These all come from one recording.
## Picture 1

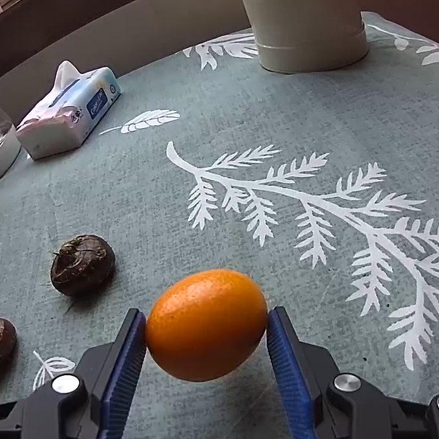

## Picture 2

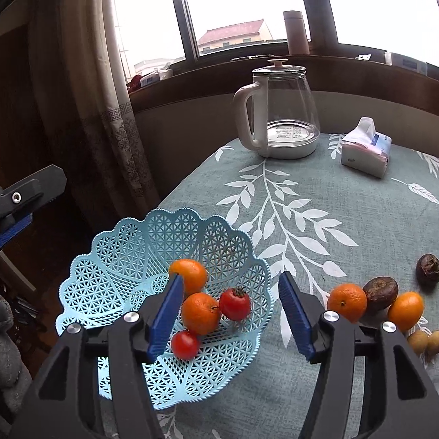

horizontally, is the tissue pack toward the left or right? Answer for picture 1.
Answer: left
